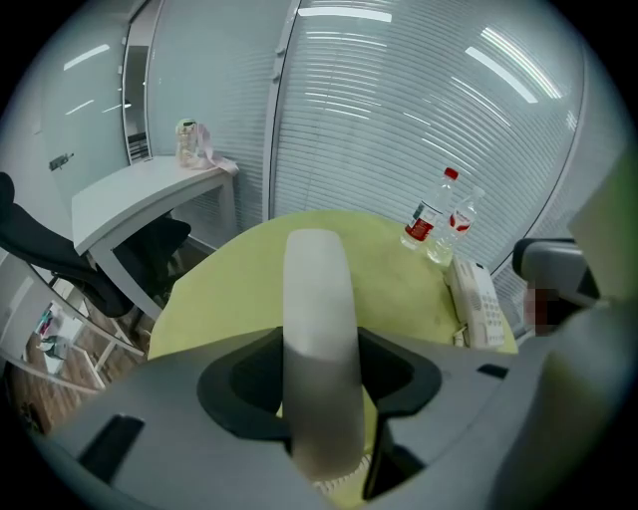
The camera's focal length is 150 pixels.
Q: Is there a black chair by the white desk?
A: Yes, there is.
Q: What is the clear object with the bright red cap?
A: It is a plastic bottle.
Q: How far from the camera would you say the spot at pixel <201, 155> is? Reply in plain English.
A: The depth is 42.3 centimetres.
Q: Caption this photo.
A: Gripper above a round green table in an office
Q: Find the depth of the spot at pixel <218, 291>. Reply in plain English.
A: About 18.9 centimetres.
Q: The spot at pixel <327, 310> — depth? Reply in plain English.
A: That's 8.9 centimetres.
Q: When you look at this photo, can you tell me which of the two, the handset at <317, 320> or the spot at pixel <387, 286>, is positioned farther away from the camera that took it? Reply in plain English.
A: It would be the spot at pixel <387, 286>.
